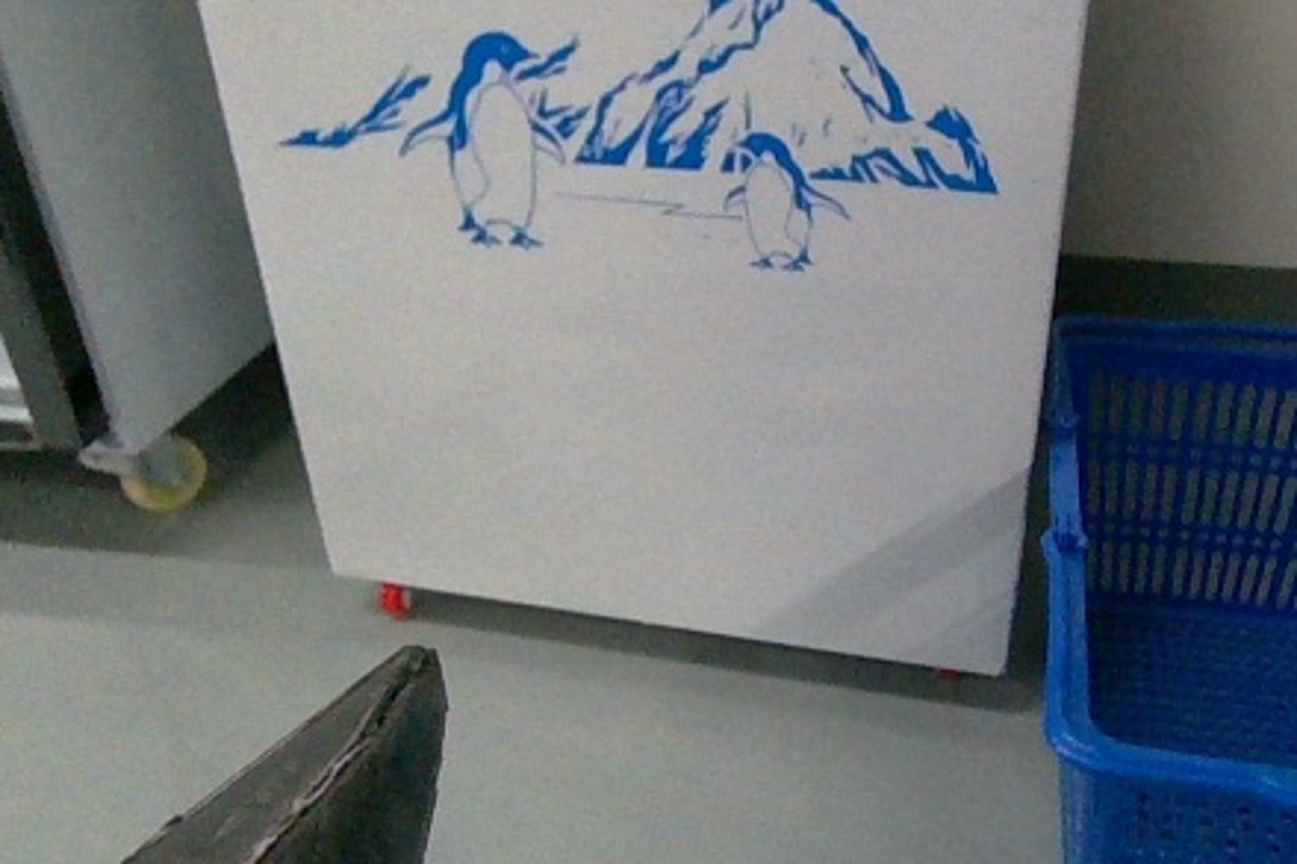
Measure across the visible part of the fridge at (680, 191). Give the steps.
Real size ≈ 50.5 cm
Edges: (243, 191), (1062, 191)
Size in the image = 1062 − 243 = 819 px
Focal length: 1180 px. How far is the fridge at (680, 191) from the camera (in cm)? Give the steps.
Distance from the camera = focal length × real size / size in the image = 1180 × 50.5 / 819 = 72.8 cm
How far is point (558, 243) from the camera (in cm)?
71.3
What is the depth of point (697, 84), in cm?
64.7
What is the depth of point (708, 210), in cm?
68.5
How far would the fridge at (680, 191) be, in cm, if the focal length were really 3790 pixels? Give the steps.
Distance from the camera = focal length × real size / size in the image = 3790 × 50.5 / 819 = 233.7 cm
